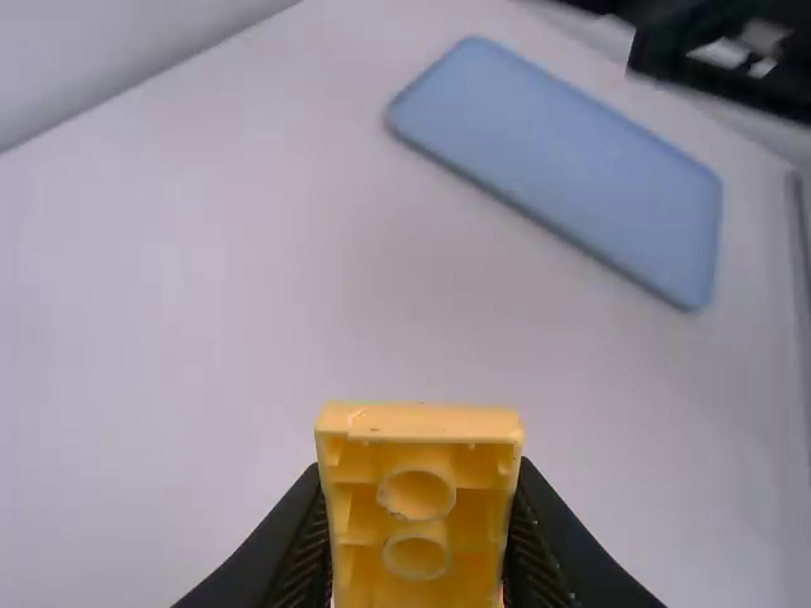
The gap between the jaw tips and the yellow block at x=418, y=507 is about 15 mm.
